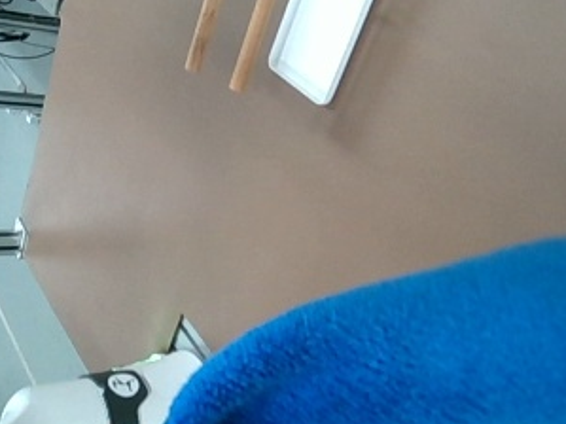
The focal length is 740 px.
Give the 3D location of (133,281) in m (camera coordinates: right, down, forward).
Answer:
(-0.219, 0.100, 1.054)

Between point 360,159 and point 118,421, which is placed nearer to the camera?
point 360,159

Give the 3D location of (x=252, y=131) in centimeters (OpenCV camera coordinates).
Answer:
(-3.6, -9.1, 83.0)

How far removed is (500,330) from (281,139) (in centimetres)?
63.2

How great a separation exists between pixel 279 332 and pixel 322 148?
591mm

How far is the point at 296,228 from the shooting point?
0.776 metres

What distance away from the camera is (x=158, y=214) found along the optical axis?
997mm

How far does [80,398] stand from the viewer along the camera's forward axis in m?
0.754

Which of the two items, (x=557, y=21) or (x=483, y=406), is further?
(x=557, y=21)

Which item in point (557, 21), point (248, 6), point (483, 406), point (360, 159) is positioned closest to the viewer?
point (483, 406)

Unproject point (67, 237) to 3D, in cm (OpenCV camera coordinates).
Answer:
(-37.2, 4.4, 123.6)

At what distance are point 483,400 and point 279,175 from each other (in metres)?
0.634

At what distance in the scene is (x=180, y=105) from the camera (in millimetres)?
945

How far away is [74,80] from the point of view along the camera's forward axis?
3.959ft

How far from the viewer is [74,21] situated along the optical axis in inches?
47.39

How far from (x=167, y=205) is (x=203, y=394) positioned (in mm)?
836

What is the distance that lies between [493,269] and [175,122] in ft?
2.653

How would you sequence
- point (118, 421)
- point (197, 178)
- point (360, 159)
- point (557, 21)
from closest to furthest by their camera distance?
point (557, 21)
point (360, 159)
point (118, 421)
point (197, 178)

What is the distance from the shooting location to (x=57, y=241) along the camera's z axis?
1266 millimetres

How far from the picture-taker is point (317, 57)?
73.5cm

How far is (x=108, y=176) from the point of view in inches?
43.73

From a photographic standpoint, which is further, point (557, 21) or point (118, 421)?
point (118, 421)

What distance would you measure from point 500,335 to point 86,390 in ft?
2.208
